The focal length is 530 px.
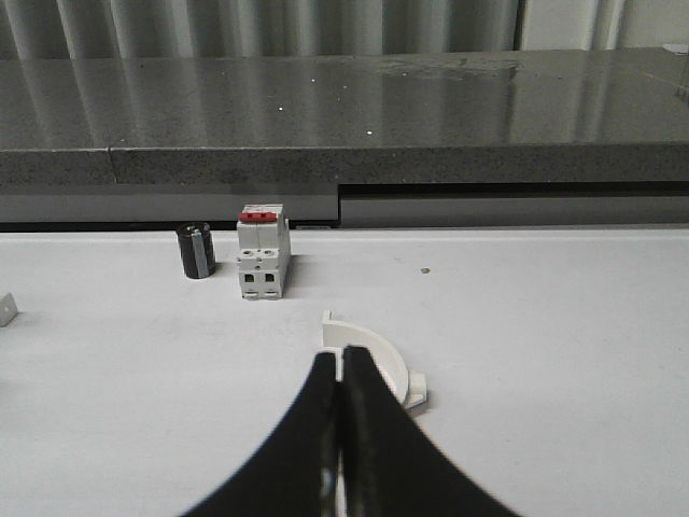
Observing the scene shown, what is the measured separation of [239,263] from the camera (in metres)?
0.445

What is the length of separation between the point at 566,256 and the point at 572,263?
12 mm

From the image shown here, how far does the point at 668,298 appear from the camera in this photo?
45.0 cm

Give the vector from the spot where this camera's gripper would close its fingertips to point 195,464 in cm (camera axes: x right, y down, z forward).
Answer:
(-8.9, 9.7, 19.9)

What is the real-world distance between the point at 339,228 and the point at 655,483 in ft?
1.209

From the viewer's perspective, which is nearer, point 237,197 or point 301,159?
point 301,159

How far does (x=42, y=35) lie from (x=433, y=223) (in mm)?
968

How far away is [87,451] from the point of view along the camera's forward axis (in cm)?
32.6

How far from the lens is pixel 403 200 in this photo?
0.569m

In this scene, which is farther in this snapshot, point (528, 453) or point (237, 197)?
point (237, 197)

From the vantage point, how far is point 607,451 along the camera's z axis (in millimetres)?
314

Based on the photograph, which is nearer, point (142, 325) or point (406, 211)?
point (142, 325)

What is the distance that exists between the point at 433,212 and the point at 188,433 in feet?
1.130

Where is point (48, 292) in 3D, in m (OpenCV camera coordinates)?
(-0.265, 0.042, 0.486)

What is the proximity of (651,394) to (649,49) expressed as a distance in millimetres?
906

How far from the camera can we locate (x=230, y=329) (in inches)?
16.93

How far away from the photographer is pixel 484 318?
43.3 cm

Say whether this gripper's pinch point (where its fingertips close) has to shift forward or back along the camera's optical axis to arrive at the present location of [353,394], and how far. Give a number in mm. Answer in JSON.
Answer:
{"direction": "back", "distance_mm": 24}

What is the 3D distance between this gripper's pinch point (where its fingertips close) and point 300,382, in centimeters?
26.6

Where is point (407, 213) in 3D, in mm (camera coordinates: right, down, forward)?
(72, -35, 576)

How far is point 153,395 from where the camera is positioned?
36.7cm

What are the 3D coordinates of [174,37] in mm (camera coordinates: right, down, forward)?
(-336, -423, 1082)

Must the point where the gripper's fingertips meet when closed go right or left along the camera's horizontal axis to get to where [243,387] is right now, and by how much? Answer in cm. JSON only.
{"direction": "left", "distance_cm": 7.1}

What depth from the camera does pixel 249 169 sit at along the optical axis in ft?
1.774

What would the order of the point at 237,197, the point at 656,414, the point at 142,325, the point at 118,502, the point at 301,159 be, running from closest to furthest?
the point at 118,502 → the point at 656,414 → the point at 142,325 → the point at 301,159 → the point at 237,197

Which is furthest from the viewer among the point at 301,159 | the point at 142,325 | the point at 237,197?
the point at 237,197

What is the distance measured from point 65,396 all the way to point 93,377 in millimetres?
22
